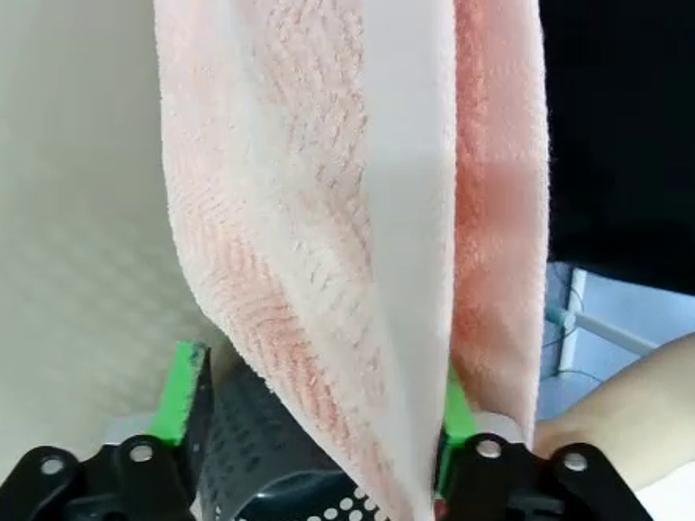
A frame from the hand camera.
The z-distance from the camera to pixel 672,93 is 0.38 m.
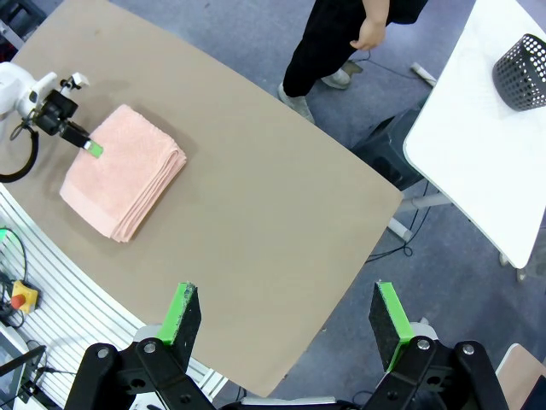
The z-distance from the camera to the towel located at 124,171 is 0.60 m.
